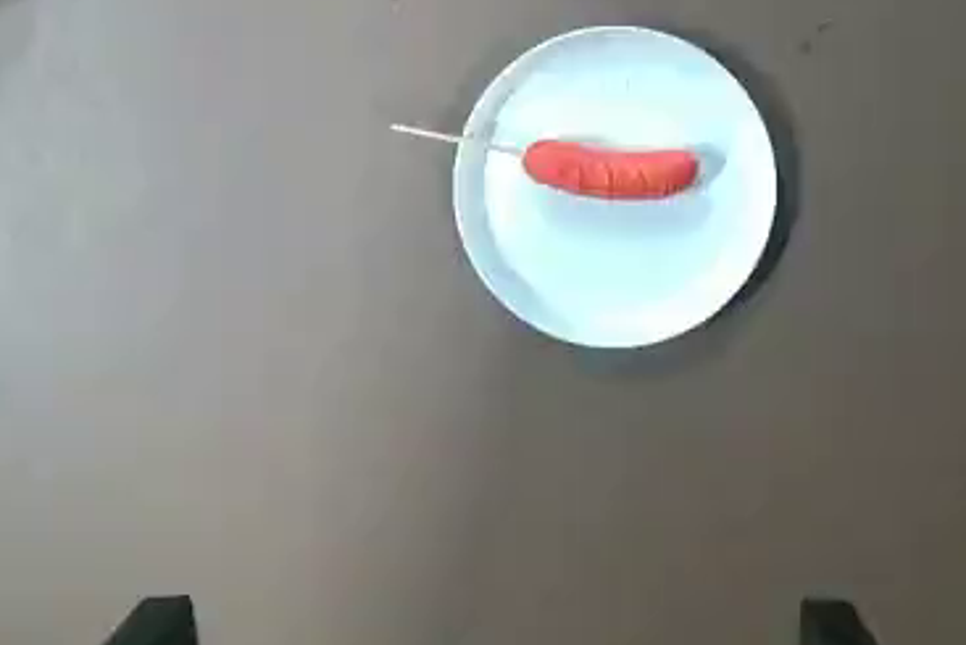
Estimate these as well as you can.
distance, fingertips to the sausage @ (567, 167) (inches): 17
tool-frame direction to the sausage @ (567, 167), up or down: up
